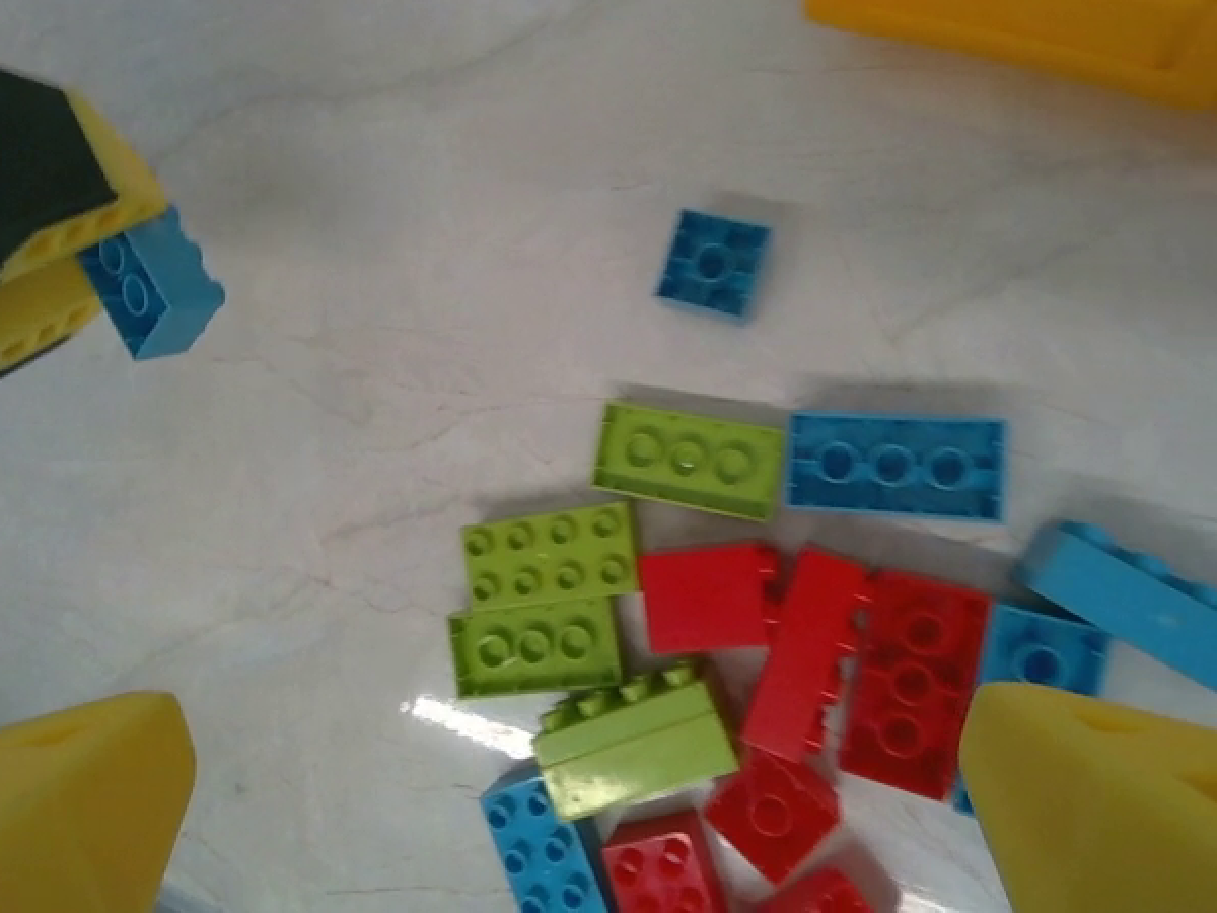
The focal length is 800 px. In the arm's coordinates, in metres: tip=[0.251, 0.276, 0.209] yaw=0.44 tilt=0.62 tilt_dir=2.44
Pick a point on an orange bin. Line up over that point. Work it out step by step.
Orange bin: at (996, 1)
Spot straight below the gripper: (723, 589)
Gap right in the image ~ 0.086 m
Gap up in the image ~ 0.171 m
Image right, in the arm's axes = (cos(yaw), sin(yaw)) = (cos(0.44), sin(0.44)) = (0.905, 0.426)
Image up, in the arm's axes = (-sin(yaw), cos(yaw)) = (-0.426, 0.905)
Move = gap right * image right + gap up * image up = 0.086 * (0.905, 0.426) + 0.171 * (-0.426, 0.905) = (0.005, 0.191) m
Goal = tip + move = (0.251, 0.276) + (0.005, 0.191) = (0.256, 0.467) m
Length of the move = sqrt(0.005**2 + 0.191**2) = 0.191 m
Lined up before the move (within 0.02 m)? 0.191 >= 0.02, so no
